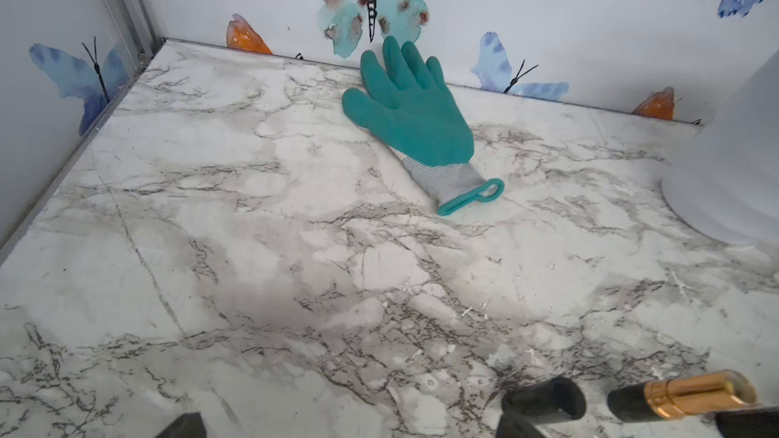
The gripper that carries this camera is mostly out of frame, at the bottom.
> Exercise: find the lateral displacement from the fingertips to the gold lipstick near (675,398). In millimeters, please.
right by 180 mm
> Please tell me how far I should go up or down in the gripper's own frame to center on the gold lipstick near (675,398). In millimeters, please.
down by 54 mm
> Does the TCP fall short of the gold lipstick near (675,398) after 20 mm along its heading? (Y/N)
Y
